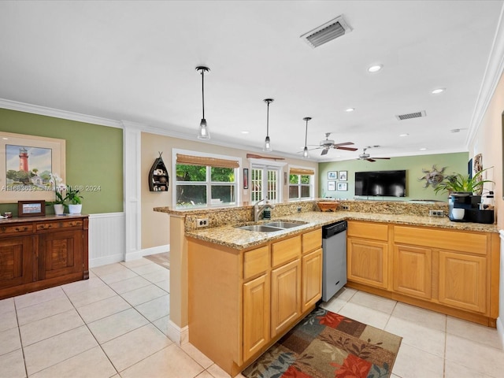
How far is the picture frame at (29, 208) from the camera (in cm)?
313.4
